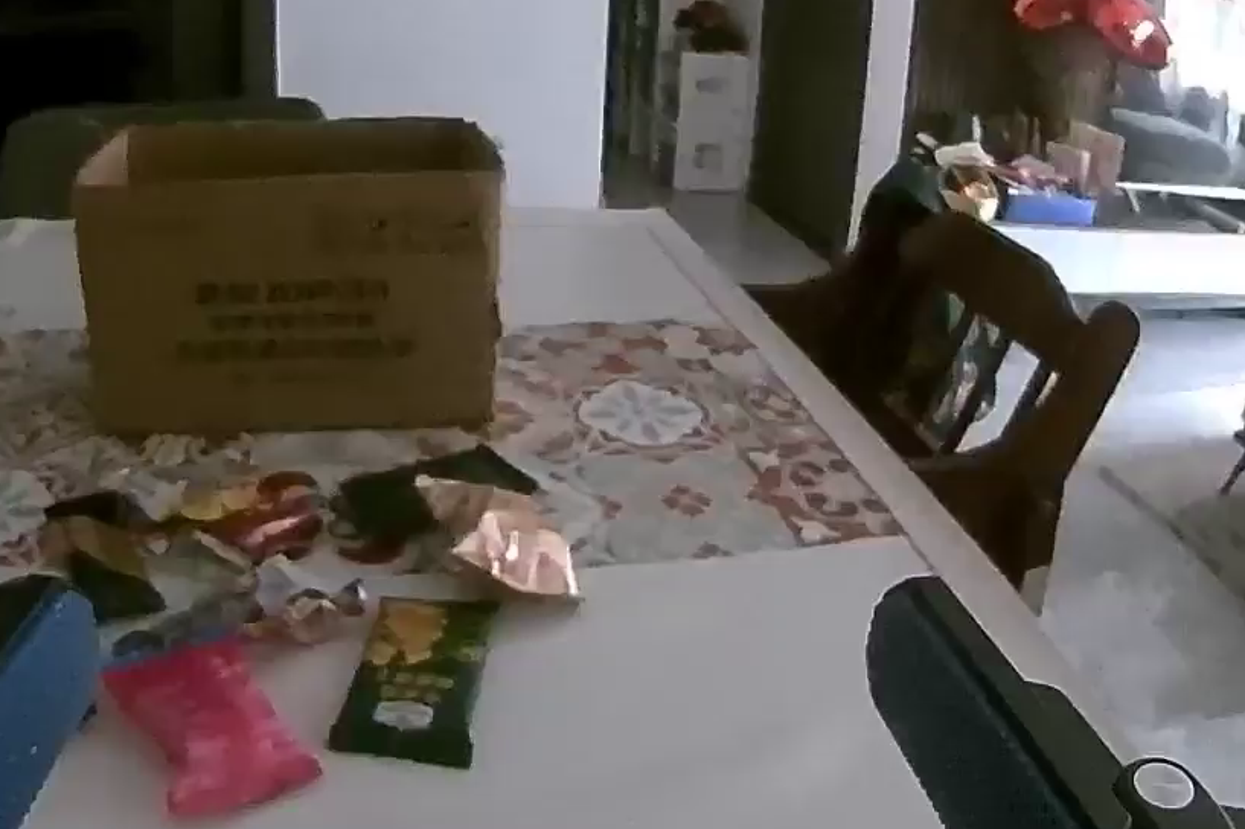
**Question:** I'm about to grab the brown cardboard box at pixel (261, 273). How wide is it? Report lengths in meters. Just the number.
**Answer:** 0.224

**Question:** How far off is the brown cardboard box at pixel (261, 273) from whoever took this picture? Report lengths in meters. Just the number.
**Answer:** 0.482

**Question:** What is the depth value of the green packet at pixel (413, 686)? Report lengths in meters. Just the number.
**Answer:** 0.327

